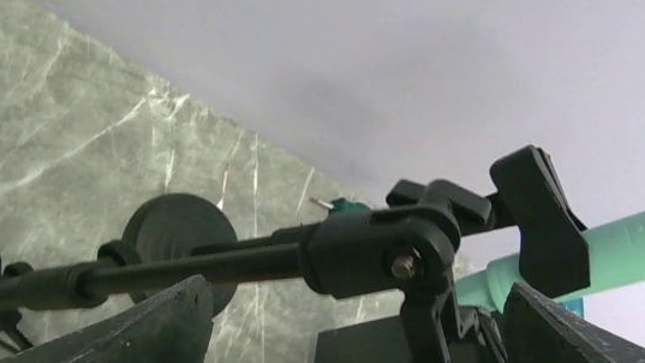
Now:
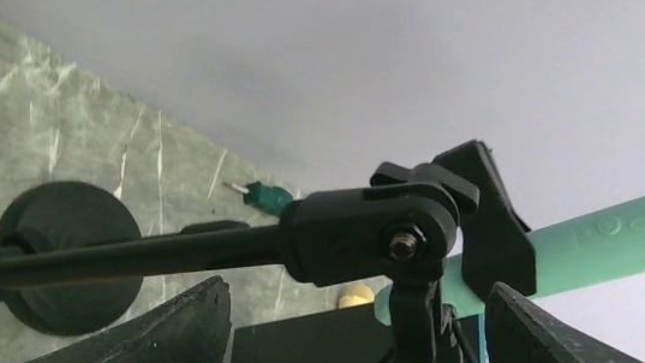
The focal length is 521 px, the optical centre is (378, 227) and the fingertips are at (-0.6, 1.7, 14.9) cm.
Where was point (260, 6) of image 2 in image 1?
[343, 36]
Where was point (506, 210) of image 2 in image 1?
[562, 210]
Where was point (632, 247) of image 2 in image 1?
out of view
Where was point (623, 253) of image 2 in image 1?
out of view
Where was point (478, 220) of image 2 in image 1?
[534, 220]
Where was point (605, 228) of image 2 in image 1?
out of view
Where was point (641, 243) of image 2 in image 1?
out of view
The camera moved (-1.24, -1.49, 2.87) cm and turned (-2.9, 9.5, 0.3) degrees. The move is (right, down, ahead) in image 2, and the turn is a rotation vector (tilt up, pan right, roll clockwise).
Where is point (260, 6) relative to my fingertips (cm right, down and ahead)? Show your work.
Same point in image 1: (343, 36)
Lens distortion: small
Corrected for the turn = (343, 36) rotated by (2.9, -9.5, -0.3) degrees = (252, 0)
Shift in x = 252 - 260 = -8 px, too small to triangulate
Depth by eye ≈ 34.8 cm
Right of the camera ≈ -8.0 cm
Down from the camera ≈ -14.9 cm
Offset = (right, down, depth) - fingertips = (-8.0, -14.9, 34.8) - (-0.6, 1.7, 14.9) = (-7.4, -16.6, 19.9) cm
Between the fingers? no
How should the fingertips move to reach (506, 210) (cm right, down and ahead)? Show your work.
Same point in image 1: (562, 210)
Lens distortion: small
Corrected for the turn = (562, 210) rotated by (2.9, -9.5, -0.3) degrees = (470, 184)
Shift in x = 470 - 506 = -36 px
Pixels from centre = 470 - 378 = 92 px
Depth = (focal length × move right - pixels from centre × move ahead) / shift = (521 × (-1.24) - 92 × 2.87) / (-36) = (-646.04 - 264.04) / (-36) = -910.08 / (-36) = 25.3 cm
Right of the camera = (x - centre x) × depth / focal length = (506 - 378) × 25.3 / 521 = 6.2 cm
Down from the camera = (y - centre y) × depth / focal length = (210 - 227) × 25.3 / 521 = -0.8 cm
Offset = (right, down, depth) - fingertips = (6.2, -0.8, 25.3) - (-0.6, 1.7, 14.9) = (6.8, -2.5, 10.4) cm
Between the fingers? no
